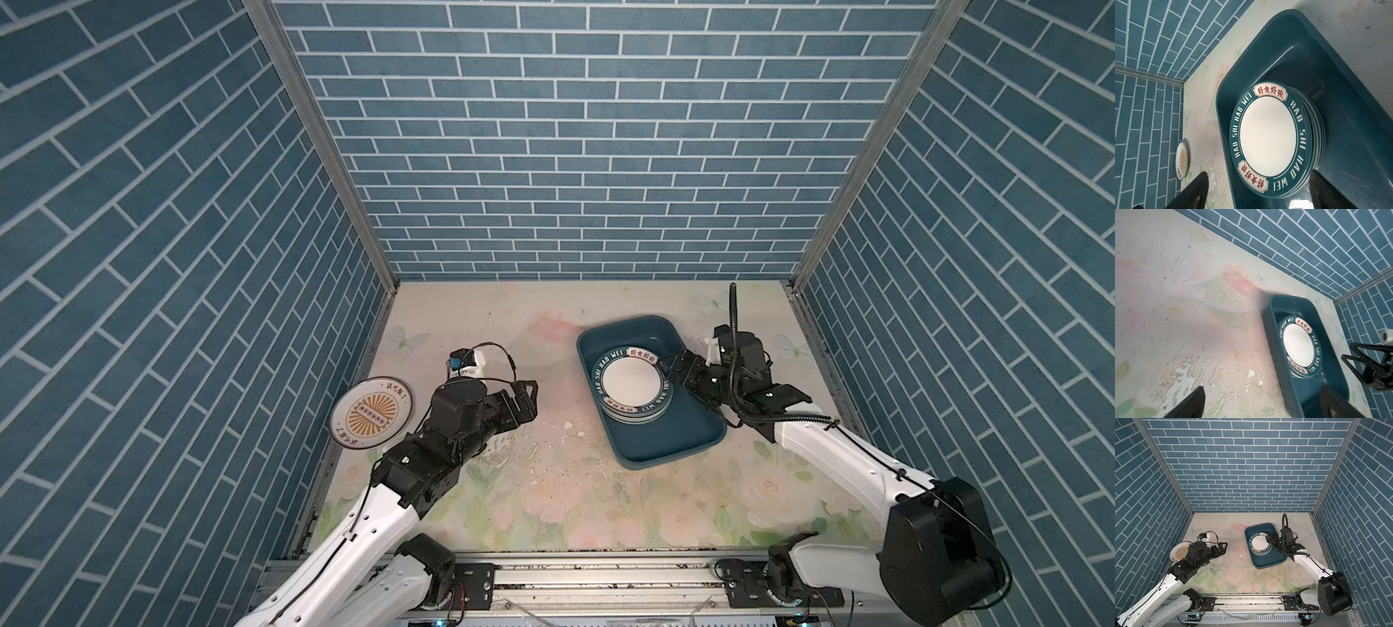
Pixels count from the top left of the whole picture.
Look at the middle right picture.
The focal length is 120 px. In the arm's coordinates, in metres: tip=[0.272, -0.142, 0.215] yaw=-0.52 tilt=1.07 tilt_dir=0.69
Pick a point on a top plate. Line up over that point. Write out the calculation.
Top plate: pixel (1298, 346)
Where the gripper would land: (1207, 392)
Gap right in the picture: about 0.236 m
Gap up in the picture: about 0.115 m
Picture right, in the arm's axes = (cos(yaw), sin(yaw)) = (cos(-0.52), sin(-0.52)) = (0.868, -0.497)
Picture up, in the arm's axes = (-sin(yaw), cos(yaw)) = (0.497, 0.868)
Move = gap right * picture right + gap up * picture up = 0.236 * (0.868, -0.497) + 0.115 * (0.497, 0.868) = (0.262, -0.017) m
New position = tip + move = (0.272, -0.142) + (0.262, -0.017) = (0.534, -0.159) m
Length of the move = sqrt(0.262^2 + (-0.017)^2) = 0.263 m
Already lined up (within 0.02 m)? 0.263 >= 0.02, so no
